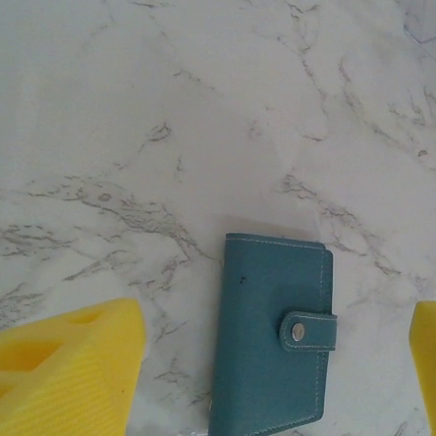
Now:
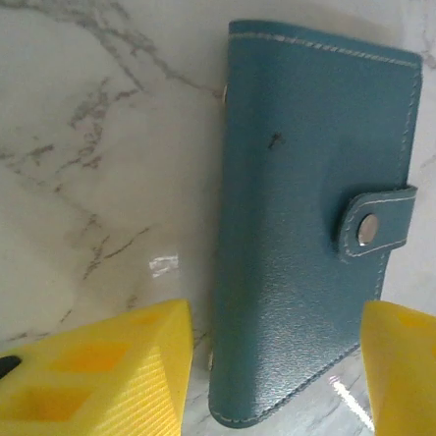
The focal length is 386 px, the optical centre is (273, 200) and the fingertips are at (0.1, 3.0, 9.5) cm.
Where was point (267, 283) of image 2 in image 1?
[240, 354]
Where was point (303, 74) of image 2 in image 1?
[257, 253]
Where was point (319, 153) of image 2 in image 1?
[266, 288]
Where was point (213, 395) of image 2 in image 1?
[209, 427]
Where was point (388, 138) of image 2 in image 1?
[308, 284]
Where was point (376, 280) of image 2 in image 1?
[315, 373]
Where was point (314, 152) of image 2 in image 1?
[263, 287]
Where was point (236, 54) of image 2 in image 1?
[227, 245]
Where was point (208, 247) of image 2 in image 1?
[213, 338]
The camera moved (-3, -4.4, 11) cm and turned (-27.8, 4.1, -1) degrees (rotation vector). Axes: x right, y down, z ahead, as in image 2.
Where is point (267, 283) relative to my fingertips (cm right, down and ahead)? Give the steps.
Match in image 1: (240, 354)
Lens distortion: small
With the camera's turn undone = (240, 354) rotated by (27.8, -4.1, 1) degrees = (214, 159)
Parallax in y = 159 - 283 = -124 px
Pixels from centre = 159 - 200 = -41 px
Depth = (focal length * move down - pixels from centre * move ahead) / parallax = (386 * (-4.4) - (-41) * 11) / (-124) = (-1698.4 - (-451)) / (-124) = -1247.4 / (-124) = 10.1 cm
Right of the camera = (x - centre x) * depth / focal length = (267 - 273) * 10.1 / 386 = -0.2 cm
Down from the camera = (y - centre y) * depth / focal length = (283 - 200) * 10.1 / 386 = 2.2 cm
Offset = (right, down, depth) - fingertips = (-0.2, 2.2, 10.1) - (0.1, 3.0, 9.5) = (-0.3, -0.8, 0.6) cm
Would the fingertips close on that exact spot? maybe
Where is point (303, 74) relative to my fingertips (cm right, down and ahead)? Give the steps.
Match in image 1: (257, 253)
Lens distortion: small
With the camera's turn undone = (257, 253) rotated by (27.8, -4.1, 1) degrees = (228, 59)
Parallax in x = 228 - 303 = -75 px
Pixels from centre = 228 - 273 = -45 px
Depth = (focal length * move right - pixels from centre * move ahead) / parallax = (386 * (-3) - (-45) * 11) / (-75) = (-1158 - (-495)) / (-75) = -663 / (-75) = 8.8 cm
Right of the camera = (x - centre x) * depth / focal length = (303 - 273) * 8.8 / 386 = 0.7 cm
Down from the camera = (y - centre y) * depth / focal length = (74 - 200) * 8.8 / 386 = -2.9 cm
Offset = (right, down, depth) - fingertips = (0.7, -2.9, 8.8) - (0.1, 3.0, 9.5) = (0.6, -5.9, -0.7) cm
Would the fingertips close on that exact spot? no
